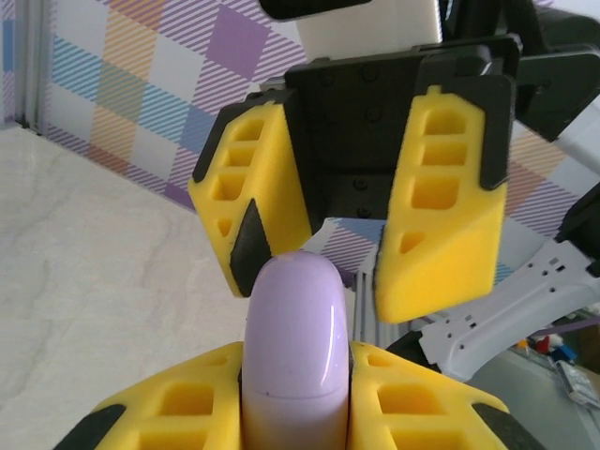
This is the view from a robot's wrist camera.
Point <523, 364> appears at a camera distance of 78.2 cm.
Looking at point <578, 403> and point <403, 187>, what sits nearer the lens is point <403, 187>.
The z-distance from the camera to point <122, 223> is 59.8 cm.
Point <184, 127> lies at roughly 70.0 cm from the camera.
